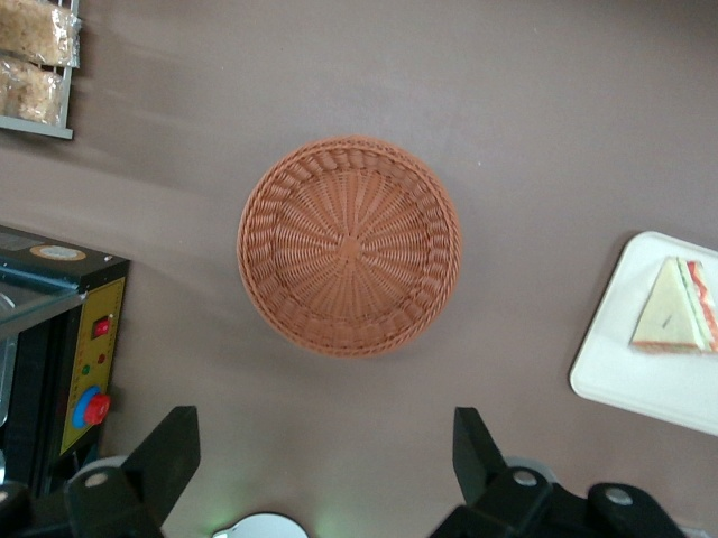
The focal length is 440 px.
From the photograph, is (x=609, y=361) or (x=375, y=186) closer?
(x=375, y=186)

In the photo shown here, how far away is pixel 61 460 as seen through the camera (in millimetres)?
571

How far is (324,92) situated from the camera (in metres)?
0.579

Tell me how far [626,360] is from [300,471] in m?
0.538

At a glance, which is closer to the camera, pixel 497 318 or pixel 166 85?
pixel 166 85

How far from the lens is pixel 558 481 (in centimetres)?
70.5

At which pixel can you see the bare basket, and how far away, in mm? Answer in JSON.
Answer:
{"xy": [349, 246], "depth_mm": 608}

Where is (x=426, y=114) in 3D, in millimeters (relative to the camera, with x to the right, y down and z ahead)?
(87, -216, 586)

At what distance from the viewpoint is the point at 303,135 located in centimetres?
59.0

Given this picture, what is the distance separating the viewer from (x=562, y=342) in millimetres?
656

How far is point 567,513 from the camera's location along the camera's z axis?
0.325 feet

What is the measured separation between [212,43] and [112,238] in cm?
30.2

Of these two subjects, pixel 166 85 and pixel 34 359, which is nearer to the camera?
pixel 34 359

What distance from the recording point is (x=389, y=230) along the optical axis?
0.604 m

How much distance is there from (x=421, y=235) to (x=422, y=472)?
15.15 inches

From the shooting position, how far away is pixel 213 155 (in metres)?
0.595

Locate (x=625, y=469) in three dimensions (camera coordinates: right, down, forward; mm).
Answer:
(427, 315, 701)

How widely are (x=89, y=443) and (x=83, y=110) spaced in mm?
476
